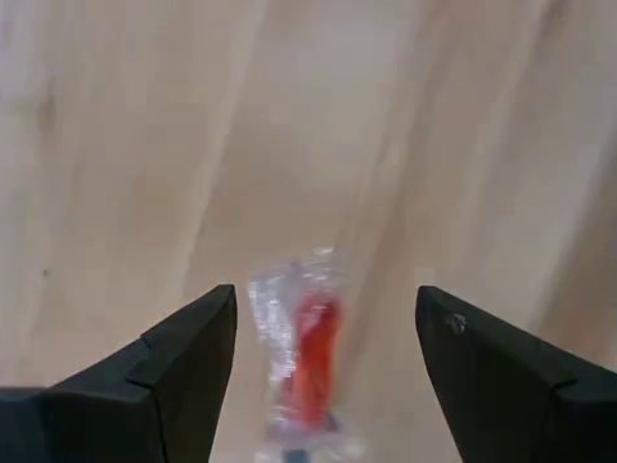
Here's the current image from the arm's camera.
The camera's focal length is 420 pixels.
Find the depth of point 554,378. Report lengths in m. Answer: The depth is 0.063 m.
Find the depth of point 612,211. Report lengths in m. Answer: The depth is 0.165 m.
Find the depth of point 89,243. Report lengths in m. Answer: The depth is 0.135 m.
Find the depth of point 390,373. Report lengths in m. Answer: The depth is 0.162 m.
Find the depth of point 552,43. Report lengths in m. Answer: The depth is 0.149 m.
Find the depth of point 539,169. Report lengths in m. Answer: The depth is 0.157 m.
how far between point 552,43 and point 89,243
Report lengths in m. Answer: Straight line: 0.174 m.
